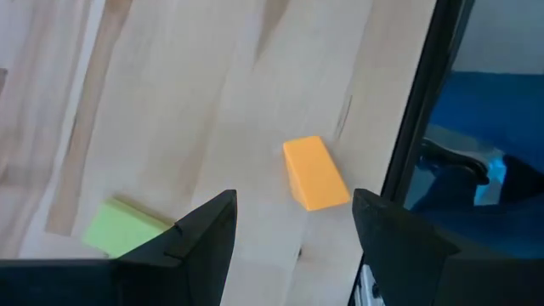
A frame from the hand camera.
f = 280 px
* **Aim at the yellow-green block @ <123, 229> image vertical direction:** Down.
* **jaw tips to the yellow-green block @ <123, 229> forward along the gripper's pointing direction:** 6.4 centimetres.
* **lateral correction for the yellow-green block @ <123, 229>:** Left 11.5 centimetres.
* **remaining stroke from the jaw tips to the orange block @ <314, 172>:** 7.9 centimetres.
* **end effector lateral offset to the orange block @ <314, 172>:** Right 1.8 centimetres.
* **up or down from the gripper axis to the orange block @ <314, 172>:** Down.
